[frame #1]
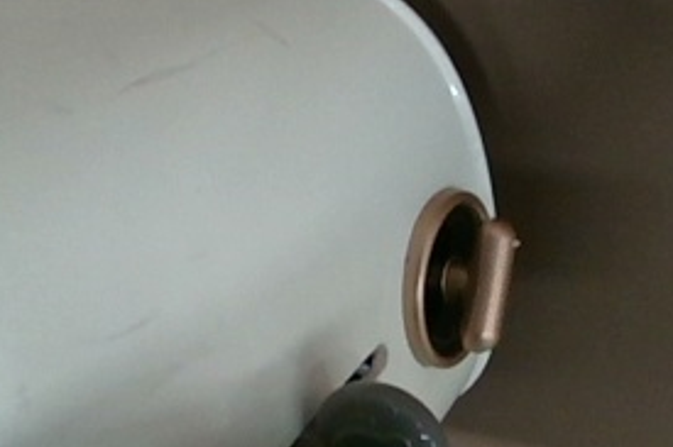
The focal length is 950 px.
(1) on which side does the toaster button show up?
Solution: right
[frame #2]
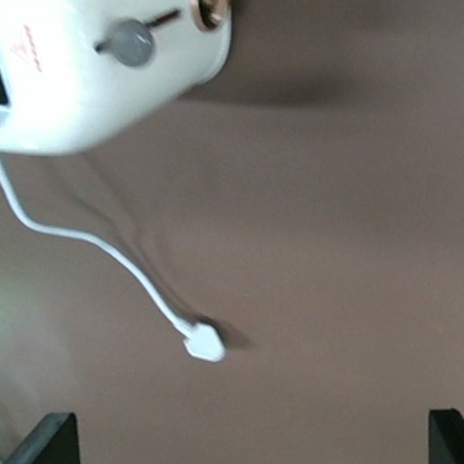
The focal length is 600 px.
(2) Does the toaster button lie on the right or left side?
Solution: left
